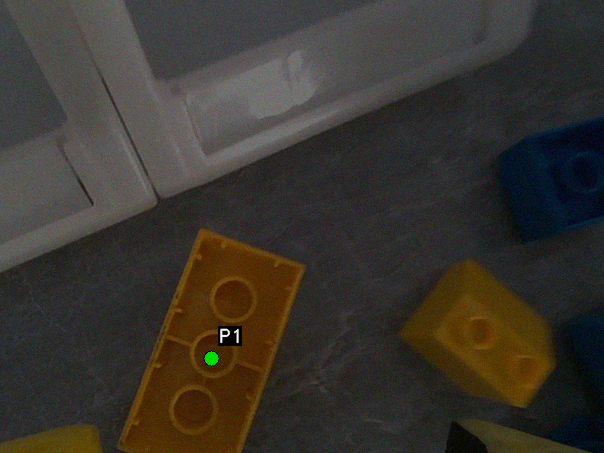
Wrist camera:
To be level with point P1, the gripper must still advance four centimetres.
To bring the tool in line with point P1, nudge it left.
